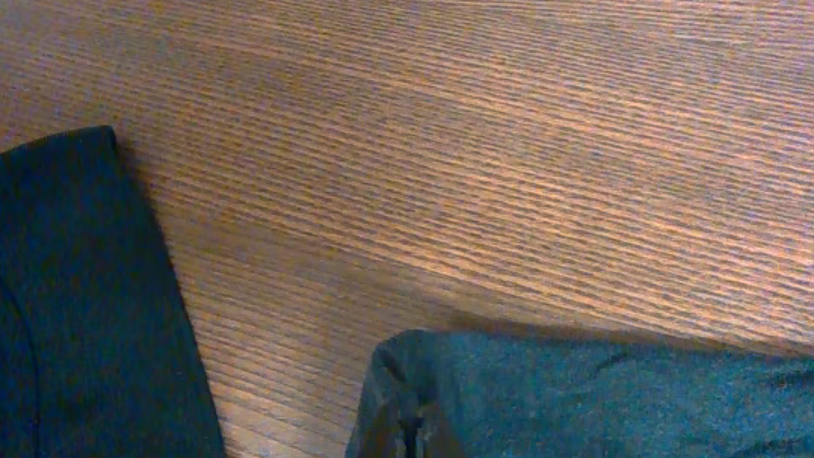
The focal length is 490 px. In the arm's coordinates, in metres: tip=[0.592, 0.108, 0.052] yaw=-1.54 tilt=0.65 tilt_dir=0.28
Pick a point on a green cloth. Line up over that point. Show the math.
Green cloth: at (77, 442)
Going straight down, the gripper lands at: (443, 399)
Gap right in the picture ~ -0.112 m
Gap up in the picture ~ -0.015 m
Picture right, in the arm's axes = (cos(yaw), sin(yaw)) = (cos(-1.54), sin(-1.54)) = (0.031, -1.000)
Picture up, in the arm's axes = (-sin(yaw), cos(yaw)) = (1.000, 0.031)
Move = gap right * picture right + gap up * picture up = -0.112 * (0.031, -1.000) + (-0.015) * (1.000, 0.031) = (-0.018, 0.112) m
Goal = tip + move = (0.592, 0.108) + (-0.018, 0.112) = (0.574, 0.220) m
Length of the move = sqrt((-0.018)**2 + 0.112**2) = 0.113 m
Lined up before the move (within 0.02 m)? 0.113 >= 0.02, so no
